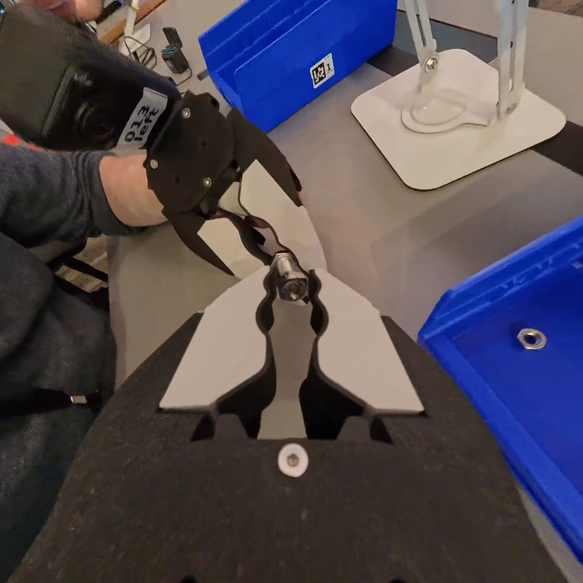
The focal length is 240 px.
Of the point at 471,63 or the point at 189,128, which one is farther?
the point at 471,63

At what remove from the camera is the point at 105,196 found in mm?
334

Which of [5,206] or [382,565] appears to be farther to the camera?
[5,206]

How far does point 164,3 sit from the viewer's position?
1.240 metres

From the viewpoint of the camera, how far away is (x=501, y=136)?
0.902ft

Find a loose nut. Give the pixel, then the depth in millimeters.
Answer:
[531, 339], 198 millimeters

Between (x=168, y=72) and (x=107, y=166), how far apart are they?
794 mm

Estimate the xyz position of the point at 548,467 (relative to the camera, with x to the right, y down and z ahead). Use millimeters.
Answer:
(141, 97, 134)

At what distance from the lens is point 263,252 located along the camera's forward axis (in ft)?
0.586

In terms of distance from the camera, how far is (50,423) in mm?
238

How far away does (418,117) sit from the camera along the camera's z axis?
0.317 meters

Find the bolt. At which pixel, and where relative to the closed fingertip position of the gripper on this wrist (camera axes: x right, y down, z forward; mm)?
(281, 260), offset (-8, -9, 17)

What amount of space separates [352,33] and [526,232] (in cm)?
38.7

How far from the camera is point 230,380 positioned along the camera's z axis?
6.8 cm

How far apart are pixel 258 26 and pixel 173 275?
19.72 inches

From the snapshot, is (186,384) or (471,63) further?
(471,63)

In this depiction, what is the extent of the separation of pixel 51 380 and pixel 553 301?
1.578 ft

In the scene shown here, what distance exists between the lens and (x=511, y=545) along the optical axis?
0.138ft

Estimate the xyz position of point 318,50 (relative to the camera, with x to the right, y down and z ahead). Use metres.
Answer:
(0.040, -0.362, 0.368)
